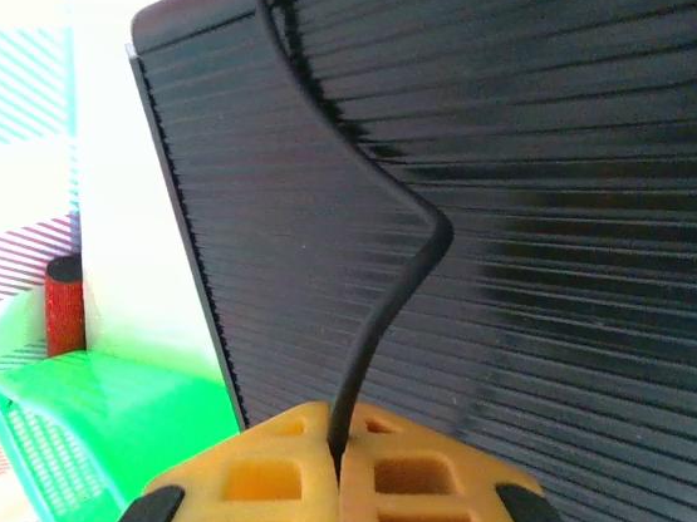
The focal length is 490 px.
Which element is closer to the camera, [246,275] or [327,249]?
[327,249]

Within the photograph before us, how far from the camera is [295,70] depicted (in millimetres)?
108

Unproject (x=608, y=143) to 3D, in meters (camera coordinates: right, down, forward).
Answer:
(0.039, -0.018, 0.075)

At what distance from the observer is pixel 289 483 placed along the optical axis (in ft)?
0.24

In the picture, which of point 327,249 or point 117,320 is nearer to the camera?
point 327,249

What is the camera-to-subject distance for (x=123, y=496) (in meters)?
0.24

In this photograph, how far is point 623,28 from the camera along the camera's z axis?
0.07m

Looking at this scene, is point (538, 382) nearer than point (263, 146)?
Yes

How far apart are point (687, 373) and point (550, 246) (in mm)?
29

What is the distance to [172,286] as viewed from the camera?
13.20 inches

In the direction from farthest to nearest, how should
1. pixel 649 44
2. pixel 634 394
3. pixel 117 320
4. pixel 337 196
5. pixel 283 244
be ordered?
pixel 117 320, pixel 283 244, pixel 337 196, pixel 634 394, pixel 649 44

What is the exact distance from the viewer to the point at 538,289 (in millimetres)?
92

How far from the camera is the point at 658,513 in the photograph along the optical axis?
95 millimetres

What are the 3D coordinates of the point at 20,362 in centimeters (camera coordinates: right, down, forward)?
(-36.0, 11.1, 52.6)

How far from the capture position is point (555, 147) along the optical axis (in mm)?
81

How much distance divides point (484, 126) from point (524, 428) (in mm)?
64

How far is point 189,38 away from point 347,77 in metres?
0.06

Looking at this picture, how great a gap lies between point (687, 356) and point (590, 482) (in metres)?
0.04

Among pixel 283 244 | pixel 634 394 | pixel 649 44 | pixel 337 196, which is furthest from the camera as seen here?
pixel 283 244

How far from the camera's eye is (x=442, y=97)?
0.09m

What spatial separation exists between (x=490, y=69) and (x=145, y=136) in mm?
252

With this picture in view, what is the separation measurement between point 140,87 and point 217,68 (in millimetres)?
41

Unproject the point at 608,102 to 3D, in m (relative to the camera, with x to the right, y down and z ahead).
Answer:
(0.038, -0.024, 0.073)
